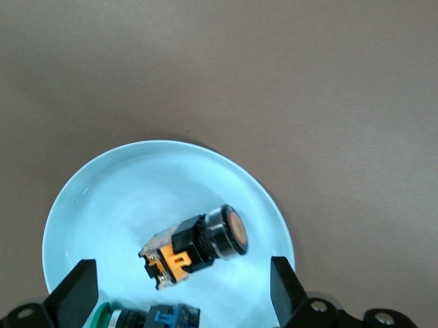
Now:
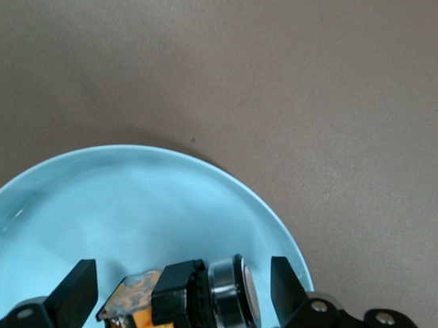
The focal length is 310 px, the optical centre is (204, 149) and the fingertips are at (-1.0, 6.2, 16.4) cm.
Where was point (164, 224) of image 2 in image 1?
[177, 193]
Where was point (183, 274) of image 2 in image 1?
[191, 223]
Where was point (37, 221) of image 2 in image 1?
[96, 197]
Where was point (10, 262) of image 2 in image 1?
[82, 226]
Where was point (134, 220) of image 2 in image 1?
[157, 193]
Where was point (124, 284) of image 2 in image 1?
[156, 237]
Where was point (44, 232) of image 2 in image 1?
[101, 205]
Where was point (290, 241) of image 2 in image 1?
[267, 198]
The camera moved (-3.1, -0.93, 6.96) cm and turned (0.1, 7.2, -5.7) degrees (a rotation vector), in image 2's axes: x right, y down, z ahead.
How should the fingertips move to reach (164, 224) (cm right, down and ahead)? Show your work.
Match in image 1: (177, 193)
Lens distortion: small
Corrected for the turn = (177, 193) rotated by (-0.1, -7.2, 5.7) degrees = (133, 190)
Shift in y = 190 - 224 = -34 px
Pixels from centre = 190 - 149 = 41 px
Depth = (focal length * move down - pixels from centre * move ahead) / shift = (310 * (-0.93) - 41 * 6.96) / (-34) = (-288.3 - 285.36) / (-34) = -573.66 / (-34) = 16.9 cm
Right of the camera = (x - centre x) * depth / focal length = (164 - 204) * 16.9 / 310 = -2.2 cm
Down from the camera = (y - centre y) * depth / focal length = (224 - 149) * 16.9 / 310 = 4.1 cm
Offset = (right, down, depth) - fingertips = (-2.2, 4.1, 16.9) - (-1.0, 6.2, 16.4) = (-1.2, -2.1, 0.5) cm
Between the fingers? no
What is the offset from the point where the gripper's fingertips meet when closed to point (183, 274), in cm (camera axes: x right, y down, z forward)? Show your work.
Match in image 1: (191, 223)
Lens distortion: small
Corrected for the turn = (191, 223) rotated by (-0.1, -7.2, 5.7) degrees = (144, 221)
Shift in y = 221 - 274 = -53 px
Pixels from centre = 221 - 149 = 72 px
Depth = (focal length * move down - pixels from centre * move ahead) / shift = (310 * (-0.93) - 72 * 6.96) / (-53) = (-288.3 - 501.12) / (-53) = -789.42 / (-53) = 14.9 cm
Right of the camera = (x - centre x) * depth / focal length = (183 - 204) * 14.9 / 310 = -1.0 cm
Down from the camera = (y - centre y) * depth / focal length = (274 - 149) * 14.9 / 310 = 6.0 cm
Offset = (right, down, depth) - fingertips = (-1.0, 6.0, 14.9) - (-1.0, 6.2, 16.4) = (0.0, -0.2, -1.5) cm
Between the fingers? yes
